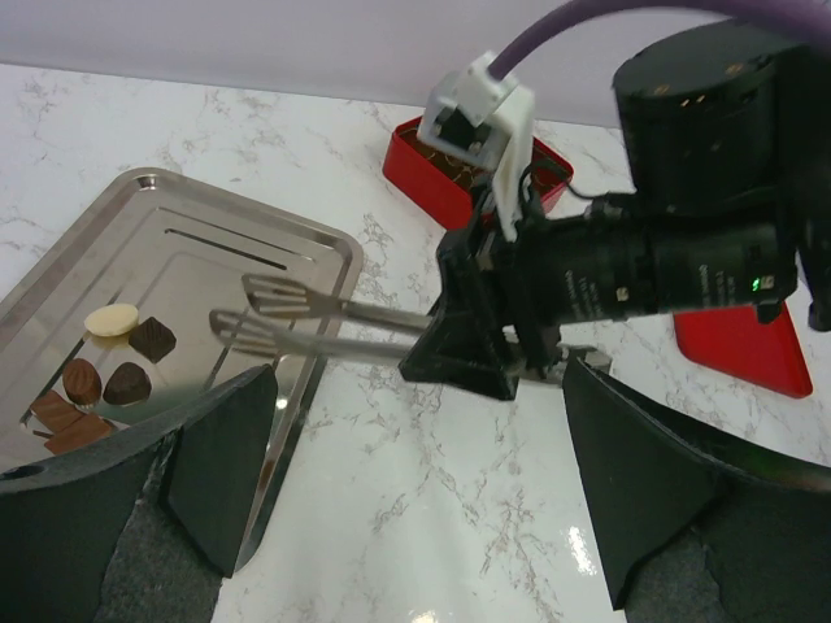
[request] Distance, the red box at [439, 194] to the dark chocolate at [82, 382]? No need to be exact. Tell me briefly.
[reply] Approximately 39 cm.
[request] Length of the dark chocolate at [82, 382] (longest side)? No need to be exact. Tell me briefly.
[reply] Estimated 4 cm.
